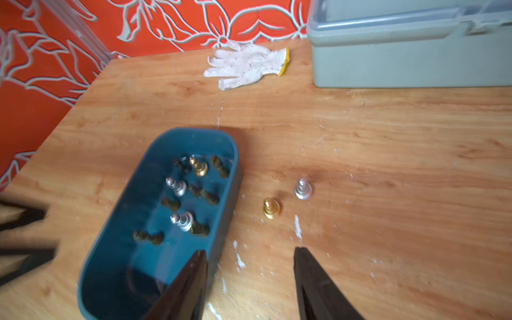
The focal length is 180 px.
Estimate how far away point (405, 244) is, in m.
0.209
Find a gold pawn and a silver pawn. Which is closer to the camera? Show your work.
Gold pawn: at (271, 204), depth ~ 24.3 cm
Silver pawn: at (178, 186), depth ~ 30.7 cm
Depths: 24.3 < 30.7
Closer: gold pawn
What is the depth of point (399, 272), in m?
0.199
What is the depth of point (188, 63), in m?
0.526
